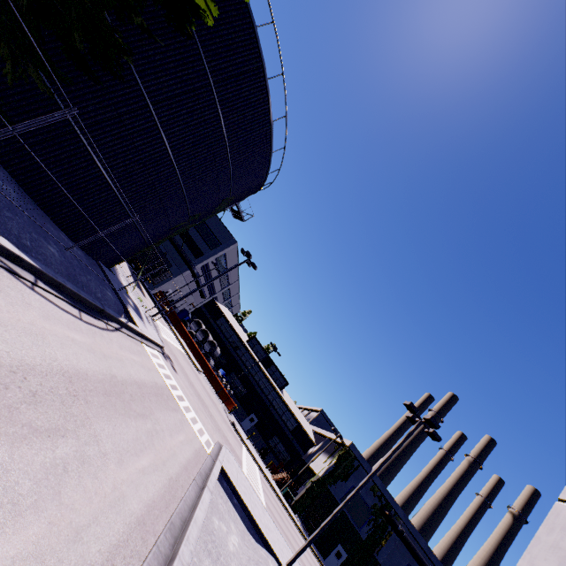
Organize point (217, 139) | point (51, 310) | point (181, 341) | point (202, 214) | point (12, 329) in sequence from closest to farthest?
point (12, 329) < point (51, 310) < point (217, 139) < point (202, 214) < point (181, 341)

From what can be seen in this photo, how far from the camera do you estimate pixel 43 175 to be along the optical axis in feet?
37.6

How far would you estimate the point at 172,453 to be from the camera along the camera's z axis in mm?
9062

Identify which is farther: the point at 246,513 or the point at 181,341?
the point at 181,341

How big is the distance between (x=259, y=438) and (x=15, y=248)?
47219mm

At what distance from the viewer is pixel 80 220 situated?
13.4 m

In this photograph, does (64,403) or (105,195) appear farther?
(105,195)

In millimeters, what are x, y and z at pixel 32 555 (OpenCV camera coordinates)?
(-2748, 2990, 3102)

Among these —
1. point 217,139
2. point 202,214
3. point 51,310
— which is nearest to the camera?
point 51,310

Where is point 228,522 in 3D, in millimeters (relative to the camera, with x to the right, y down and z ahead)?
(-2078, 9140, 10812)

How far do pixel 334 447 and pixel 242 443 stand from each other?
17259mm

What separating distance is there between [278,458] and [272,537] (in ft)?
109

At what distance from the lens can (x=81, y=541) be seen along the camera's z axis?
3814mm

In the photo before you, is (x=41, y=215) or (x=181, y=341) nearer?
(x=41, y=215)

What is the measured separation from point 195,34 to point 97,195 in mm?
8297

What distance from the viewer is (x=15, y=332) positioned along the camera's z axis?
5.30m

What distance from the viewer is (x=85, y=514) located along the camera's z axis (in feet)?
13.7

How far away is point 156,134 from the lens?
13070 mm

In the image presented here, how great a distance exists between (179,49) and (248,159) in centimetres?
614

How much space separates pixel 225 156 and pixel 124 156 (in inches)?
207

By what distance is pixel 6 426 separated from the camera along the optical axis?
3828 millimetres

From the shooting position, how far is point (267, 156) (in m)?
18.1

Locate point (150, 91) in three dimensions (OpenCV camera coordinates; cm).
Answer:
(-568, -823, 1216)
